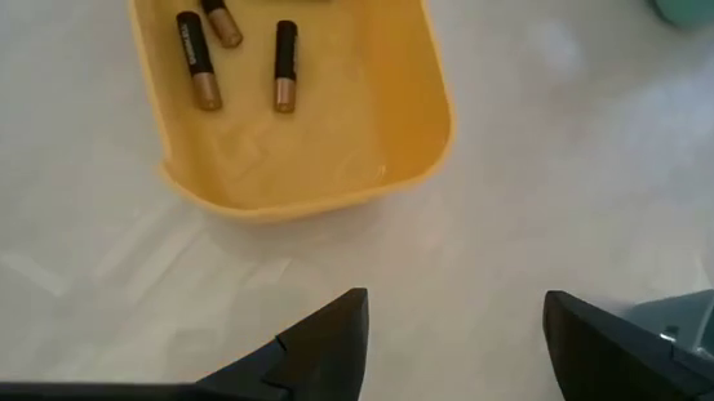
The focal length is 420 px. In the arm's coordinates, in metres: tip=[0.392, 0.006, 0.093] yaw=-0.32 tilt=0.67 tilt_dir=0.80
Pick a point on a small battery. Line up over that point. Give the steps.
Small battery: at (287, 26)
Spot straight below the gripper: (365, 323)
Offset right in the image: about -0.046 m
Offset up in the image: about 0.135 m
Image right, in the arm's axes = (cos(yaw), sin(yaw)) = (cos(-0.32), sin(-0.32)) = (0.949, -0.315)
Image up, in the arm's axes = (-sin(yaw), cos(yaw)) = (0.315, 0.949)
Move = offset right * image right + offset up * image up = -0.046 * (0.949, -0.315) + 0.135 * (0.315, 0.949) = (-0.001, 0.143) m
Target = tip + move = (0.392, 0.006) + (-0.001, 0.143) = (0.391, 0.149) m
Length of the move = sqrt((-0.001)^2 + 0.143^2) = 0.143 m
Lined up before the move (within 0.02 m)? 0.143 >= 0.02, so no
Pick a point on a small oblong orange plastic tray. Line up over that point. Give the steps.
Small oblong orange plastic tray: at (269, 166)
Spot straight below the gripper: (365, 323)
Offset right in the image: about -0.048 m
Offset up in the image: about 0.068 m
Image right, in the arm's axes = (cos(yaw), sin(yaw)) = (cos(-0.32), sin(-0.32)) = (0.949, -0.315)
Image up, in the arm's axes = (-sin(yaw), cos(yaw)) = (0.315, 0.949)
Move = offset right * image right + offset up * image up = -0.048 * (0.949, -0.315) + 0.068 * (0.315, 0.949) = (-0.024, 0.080) m
Target = tip + move = (0.392, 0.006) + (-0.024, 0.080) = (0.368, 0.086) m
Length of the move = sqrt((-0.024)^2 + 0.080^2) = 0.084 m
Lined up before the move (within 0.02 m)? 0.084 >= 0.02, so no
